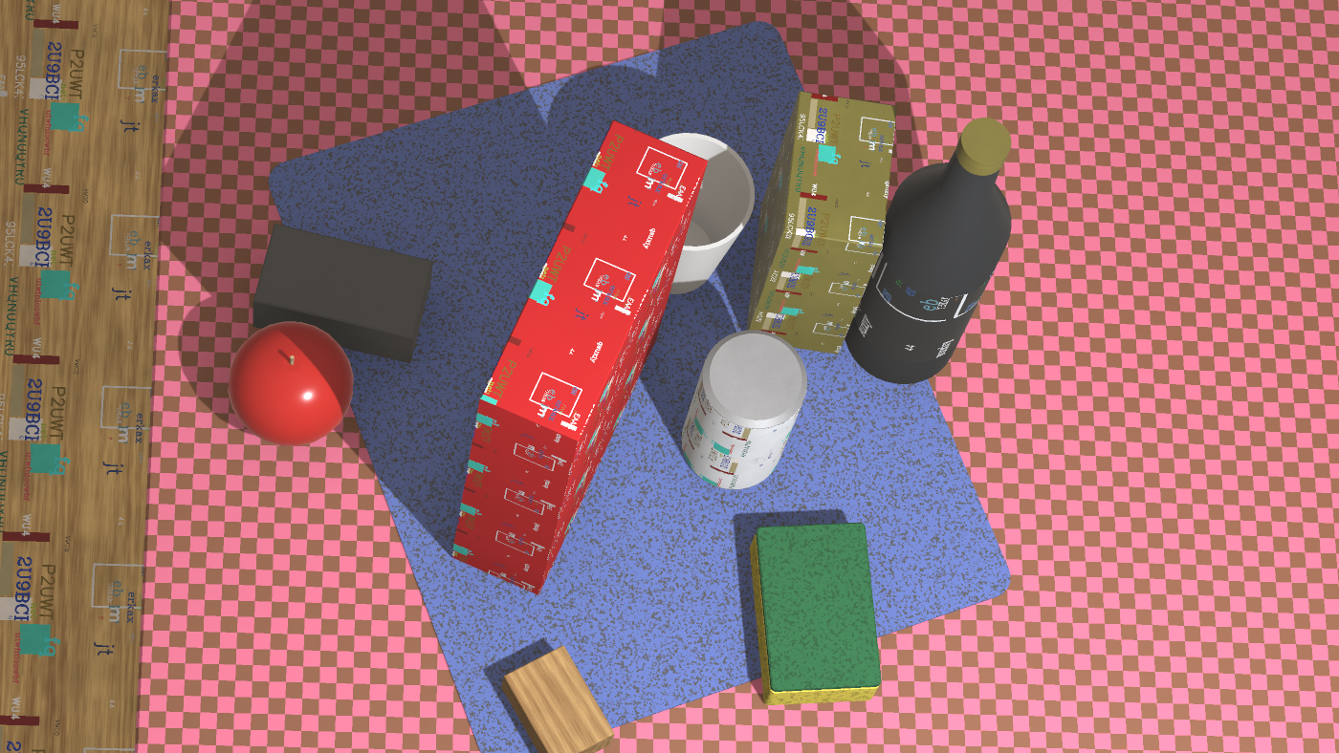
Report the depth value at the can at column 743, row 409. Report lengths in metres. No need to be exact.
From the lens, the can at column 743, row 409 is about 2.3m away.

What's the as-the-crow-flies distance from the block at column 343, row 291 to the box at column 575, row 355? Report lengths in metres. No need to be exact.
As the crow flies, the block at column 343, row 291 to the box at column 575, row 355 is 0.3m.

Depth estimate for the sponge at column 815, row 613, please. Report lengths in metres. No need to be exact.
The picture puts the sponge at column 815, row 613 at a depth of 2.3m.

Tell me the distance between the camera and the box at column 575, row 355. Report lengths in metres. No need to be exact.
From the look of it, the box at column 575, row 355 is 2.1m from the camera.

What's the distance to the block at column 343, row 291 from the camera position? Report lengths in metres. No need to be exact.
Seen from the camera, the block at column 343, row 291 lies at a depth of 2.4m.

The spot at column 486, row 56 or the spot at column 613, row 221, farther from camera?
Comparing how far the spot at column 486, row 56 and the spot at column 613, row 221 are from the camera, the farther is the spot at column 486, row 56.

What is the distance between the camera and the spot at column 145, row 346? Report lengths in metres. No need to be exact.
The z-distance from the camera to the spot at column 145, row 346 is 3.3m.

